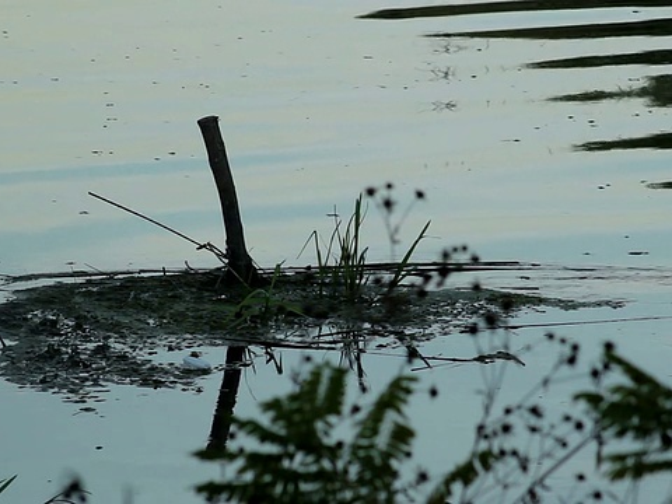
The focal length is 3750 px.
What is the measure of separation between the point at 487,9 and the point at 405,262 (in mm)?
20499

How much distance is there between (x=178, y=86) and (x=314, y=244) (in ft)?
29.6

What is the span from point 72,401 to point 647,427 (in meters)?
8.09

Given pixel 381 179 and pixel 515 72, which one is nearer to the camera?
pixel 381 179

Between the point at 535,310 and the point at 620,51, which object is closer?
the point at 535,310

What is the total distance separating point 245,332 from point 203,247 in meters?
0.98

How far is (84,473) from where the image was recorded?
44.1 ft

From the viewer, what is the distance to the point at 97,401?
49.7 feet

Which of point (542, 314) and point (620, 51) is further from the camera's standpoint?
point (620, 51)

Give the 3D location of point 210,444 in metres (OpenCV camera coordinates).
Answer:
(-0.47, 0.72, 13.97)

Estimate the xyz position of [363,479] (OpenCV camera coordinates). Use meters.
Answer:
(0.06, 0.47, 7.75)

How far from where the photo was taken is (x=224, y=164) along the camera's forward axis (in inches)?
714

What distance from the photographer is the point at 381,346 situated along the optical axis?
1637 centimetres

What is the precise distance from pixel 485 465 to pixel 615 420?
1.41m

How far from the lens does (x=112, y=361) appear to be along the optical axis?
16122 mm

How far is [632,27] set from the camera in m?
34.5

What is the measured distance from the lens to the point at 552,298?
1777 centimetres

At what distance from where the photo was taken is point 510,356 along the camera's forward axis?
15781 millimetres

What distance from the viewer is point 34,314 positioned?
57.1ft

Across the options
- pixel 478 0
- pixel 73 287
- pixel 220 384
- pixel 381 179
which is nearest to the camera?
pixel 220 384

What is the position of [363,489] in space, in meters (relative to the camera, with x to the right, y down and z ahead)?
(0.06, 0.50, 7.89)

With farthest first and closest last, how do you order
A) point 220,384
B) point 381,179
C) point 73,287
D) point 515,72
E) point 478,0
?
1. point 478,0
2. point 515,72
3. point 381,179
4. point 73,287
5. point 220,384

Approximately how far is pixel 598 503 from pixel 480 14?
2562 centimetres
